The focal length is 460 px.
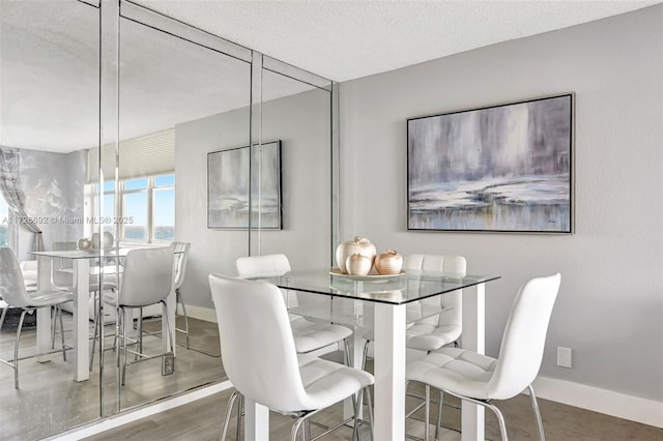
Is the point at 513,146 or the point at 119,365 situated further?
the point at 513,146

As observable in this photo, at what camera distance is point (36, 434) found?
224 centimetres

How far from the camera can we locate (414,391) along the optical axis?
3.09 metres

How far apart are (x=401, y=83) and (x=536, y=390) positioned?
2453 millimetres

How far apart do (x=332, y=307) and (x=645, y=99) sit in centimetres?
215

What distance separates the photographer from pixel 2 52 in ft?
6.90

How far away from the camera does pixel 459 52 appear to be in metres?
3.34

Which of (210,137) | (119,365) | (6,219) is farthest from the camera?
(210,137)

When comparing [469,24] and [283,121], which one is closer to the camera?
[469,24]

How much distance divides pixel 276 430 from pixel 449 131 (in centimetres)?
231

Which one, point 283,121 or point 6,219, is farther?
point 283,121

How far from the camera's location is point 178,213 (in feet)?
9.40

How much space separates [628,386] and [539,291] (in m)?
1.64

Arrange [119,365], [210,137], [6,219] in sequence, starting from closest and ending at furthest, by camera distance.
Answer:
[6,219] → [119,365] → [210,137]

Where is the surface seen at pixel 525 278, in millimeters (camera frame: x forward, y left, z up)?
(3068, -1298, -391)

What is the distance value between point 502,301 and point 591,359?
619 mm

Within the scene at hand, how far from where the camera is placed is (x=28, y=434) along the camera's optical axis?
222 cm

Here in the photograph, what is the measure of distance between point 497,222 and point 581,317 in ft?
2.56

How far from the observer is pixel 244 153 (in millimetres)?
3244

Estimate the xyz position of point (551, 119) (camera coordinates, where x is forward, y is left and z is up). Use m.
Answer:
(2.93, -1.40, 0.64)

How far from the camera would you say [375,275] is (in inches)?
83.8

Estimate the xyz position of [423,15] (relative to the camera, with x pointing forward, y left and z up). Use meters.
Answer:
(2.75, -0.55, 1.23)

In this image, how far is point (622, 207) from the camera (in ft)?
8.88
